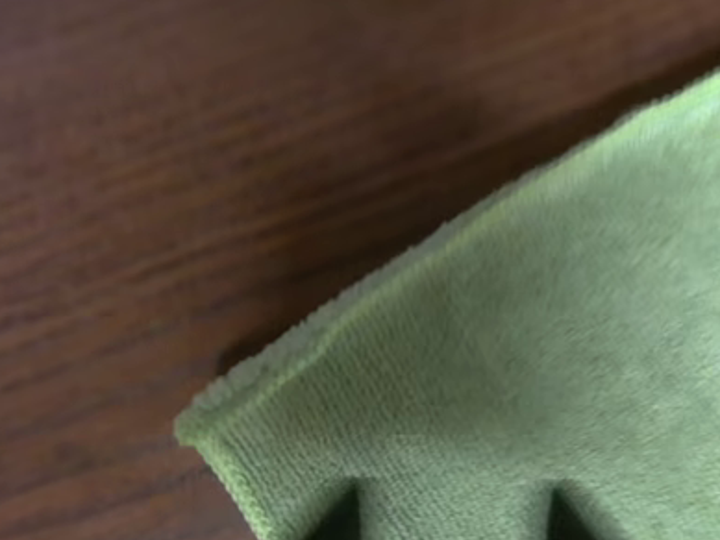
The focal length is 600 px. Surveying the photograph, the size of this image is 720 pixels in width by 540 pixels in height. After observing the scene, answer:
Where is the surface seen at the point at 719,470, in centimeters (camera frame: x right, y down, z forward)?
(9.2, 5.1, 14.0)

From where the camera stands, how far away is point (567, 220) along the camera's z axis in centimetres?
15.4

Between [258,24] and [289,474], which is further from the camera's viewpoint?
[258,24]

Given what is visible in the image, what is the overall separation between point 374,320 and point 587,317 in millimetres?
55

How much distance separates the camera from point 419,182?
15.9cm

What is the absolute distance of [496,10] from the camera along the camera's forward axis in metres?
0.17

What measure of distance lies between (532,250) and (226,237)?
7.8cm

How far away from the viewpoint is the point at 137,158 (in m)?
0.17

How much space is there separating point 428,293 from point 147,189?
0.250ft

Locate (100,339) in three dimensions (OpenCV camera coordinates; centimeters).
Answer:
(-6.3, 1.7, 15.7)

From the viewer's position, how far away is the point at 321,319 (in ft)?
0.51

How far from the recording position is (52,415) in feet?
0.51

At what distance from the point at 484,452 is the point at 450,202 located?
0.07 m

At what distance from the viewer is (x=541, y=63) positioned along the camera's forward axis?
0.16 m

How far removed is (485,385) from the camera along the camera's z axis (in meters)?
0.15

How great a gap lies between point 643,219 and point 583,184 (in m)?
0.02

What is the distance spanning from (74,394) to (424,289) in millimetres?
89

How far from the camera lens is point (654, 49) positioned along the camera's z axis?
0.16 metres

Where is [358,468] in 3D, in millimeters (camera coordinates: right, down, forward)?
(0, 49, 147)
